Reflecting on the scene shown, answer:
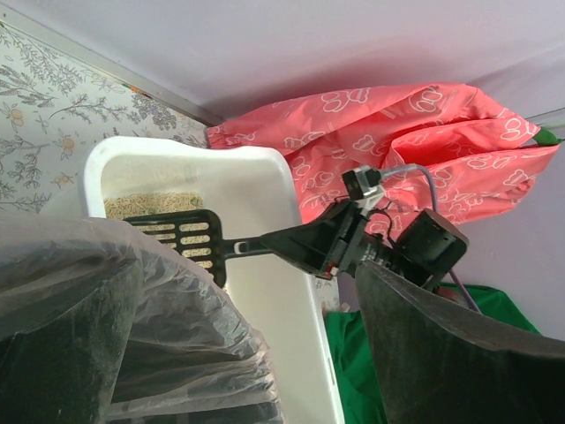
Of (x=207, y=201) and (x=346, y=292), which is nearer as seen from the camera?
(x=207, y=201)

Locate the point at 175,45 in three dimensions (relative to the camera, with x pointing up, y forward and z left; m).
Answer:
(0.219, 0.490, 0.142)

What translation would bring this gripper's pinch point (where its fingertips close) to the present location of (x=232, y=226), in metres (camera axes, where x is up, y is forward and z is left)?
(-0.001, 0.409, 0.061)

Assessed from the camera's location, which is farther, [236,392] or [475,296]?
[475,296]

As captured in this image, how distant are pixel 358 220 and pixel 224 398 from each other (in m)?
0.300

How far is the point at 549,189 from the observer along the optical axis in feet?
2.577

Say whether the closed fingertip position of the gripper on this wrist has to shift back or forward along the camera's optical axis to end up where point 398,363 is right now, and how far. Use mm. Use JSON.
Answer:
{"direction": "back", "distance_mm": 39}

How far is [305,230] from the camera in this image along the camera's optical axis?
459 mm

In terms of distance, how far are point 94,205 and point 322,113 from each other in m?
0.367

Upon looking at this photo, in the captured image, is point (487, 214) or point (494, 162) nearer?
point (494, 162)

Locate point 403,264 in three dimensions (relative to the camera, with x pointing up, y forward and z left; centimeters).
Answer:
(-6.4, 47.4, -14.7)

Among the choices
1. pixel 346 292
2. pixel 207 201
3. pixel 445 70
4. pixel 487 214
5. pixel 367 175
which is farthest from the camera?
pixel 346 292

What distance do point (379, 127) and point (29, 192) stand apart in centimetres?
45.2

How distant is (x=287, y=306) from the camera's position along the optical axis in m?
0.542

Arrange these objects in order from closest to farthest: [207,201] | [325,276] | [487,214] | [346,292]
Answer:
[325,276] < [207,201] < [487,214] < [346,292]

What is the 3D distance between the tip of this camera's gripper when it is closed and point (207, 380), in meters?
0.089

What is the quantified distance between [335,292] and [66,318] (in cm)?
86.8

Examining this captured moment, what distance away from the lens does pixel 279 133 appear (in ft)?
1.881

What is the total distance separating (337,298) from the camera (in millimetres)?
925

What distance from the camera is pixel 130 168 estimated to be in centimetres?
35.5

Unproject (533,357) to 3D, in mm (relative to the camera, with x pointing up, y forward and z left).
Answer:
(-22, 59, -38)

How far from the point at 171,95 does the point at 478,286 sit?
2.380 ft

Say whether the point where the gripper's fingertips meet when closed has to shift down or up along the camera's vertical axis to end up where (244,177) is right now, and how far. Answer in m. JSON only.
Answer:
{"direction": "up", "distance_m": 0.067}

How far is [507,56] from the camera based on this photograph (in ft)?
1.993

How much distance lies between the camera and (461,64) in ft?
1.998

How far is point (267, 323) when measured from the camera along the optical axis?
0.559 m

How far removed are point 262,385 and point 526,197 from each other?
31.44 inches
